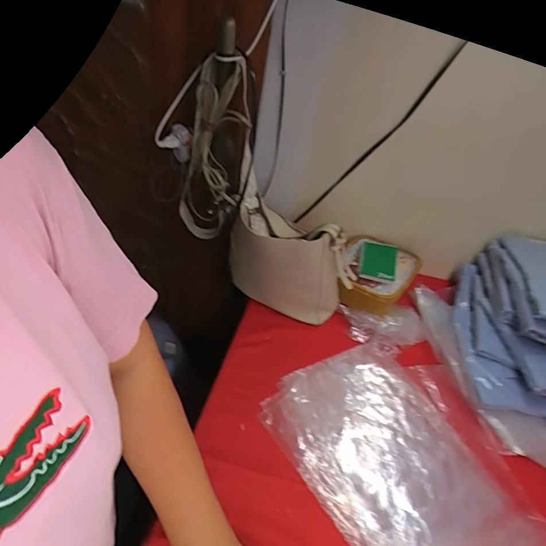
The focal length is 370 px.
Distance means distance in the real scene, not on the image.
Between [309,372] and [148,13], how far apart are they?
0.678 m

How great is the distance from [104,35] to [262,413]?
0.726 meters

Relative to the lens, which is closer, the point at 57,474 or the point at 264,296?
the point at 57,474

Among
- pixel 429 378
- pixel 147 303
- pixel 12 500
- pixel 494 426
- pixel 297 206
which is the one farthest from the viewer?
pixel 297 206

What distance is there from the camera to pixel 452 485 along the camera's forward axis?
0.566m

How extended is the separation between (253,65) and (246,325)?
1.583 feet

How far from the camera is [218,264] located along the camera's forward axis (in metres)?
0.849

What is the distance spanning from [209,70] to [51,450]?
0.585m

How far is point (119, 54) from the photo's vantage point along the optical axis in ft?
2.226

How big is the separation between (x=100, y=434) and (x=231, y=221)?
55.7 centimetres

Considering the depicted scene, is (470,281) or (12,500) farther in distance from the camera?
(470,281)

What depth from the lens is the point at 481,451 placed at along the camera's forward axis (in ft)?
2.031

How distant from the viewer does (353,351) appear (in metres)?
0.727

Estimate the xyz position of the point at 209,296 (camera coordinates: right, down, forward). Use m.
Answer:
(-0.152, 0.056, 0.887)

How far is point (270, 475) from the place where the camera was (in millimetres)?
546

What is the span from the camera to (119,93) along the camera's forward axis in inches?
28.33

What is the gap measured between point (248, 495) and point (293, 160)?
0.873 m

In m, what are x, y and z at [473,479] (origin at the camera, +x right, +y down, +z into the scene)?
(0.314, 0.324, 0.579)

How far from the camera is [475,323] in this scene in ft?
2.472

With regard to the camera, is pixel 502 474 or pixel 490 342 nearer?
pixel 502 474

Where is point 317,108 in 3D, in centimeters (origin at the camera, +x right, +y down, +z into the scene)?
(10.0, -37.3, 83.4)

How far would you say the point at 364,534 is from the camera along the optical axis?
1.654 feet

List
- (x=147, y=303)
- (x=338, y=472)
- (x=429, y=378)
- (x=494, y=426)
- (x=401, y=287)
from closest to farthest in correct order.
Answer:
1. (x=147, y=303)
2. (x=338, y=472)
3. (x=494, y=426)
4. (x=429, y=378)
5. (x=401, y=287)
